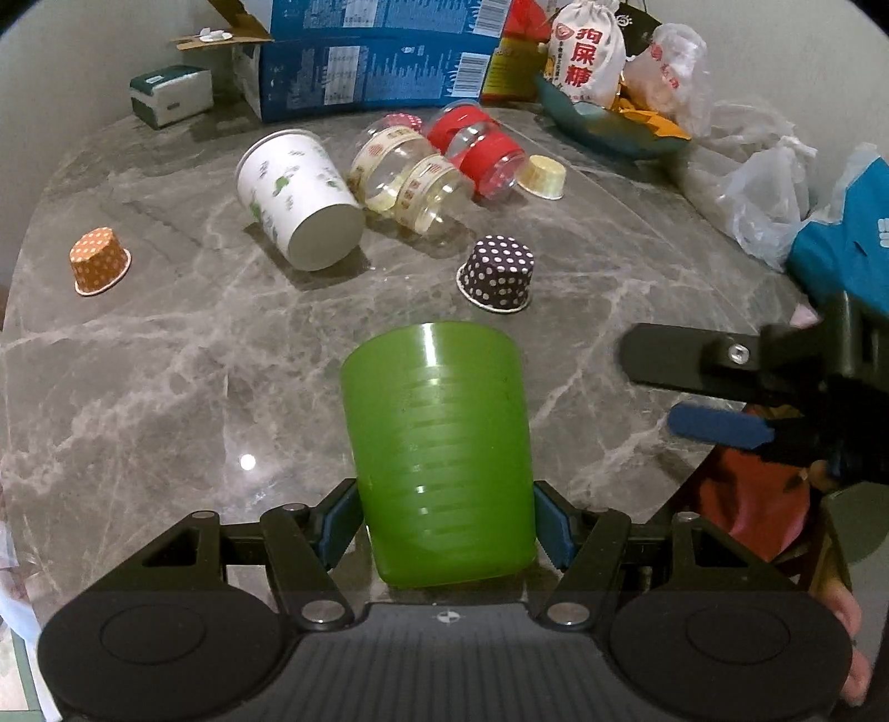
1. Sweeping your eyes right to left across the picture, which one do you see second, the white paper cup at 288,181 or the green plastic cup at 433,397?
the white paper cup
2. If a person has spotted the green plastic cup at 433,397, is looking rightward in the picture the right advice for finding the white paper cup at 288,181?
no
3. After turning the picture upside down, would the white paper cup at 288,181 end up nearer the top edge than the green plastic cup at 433,397?
no
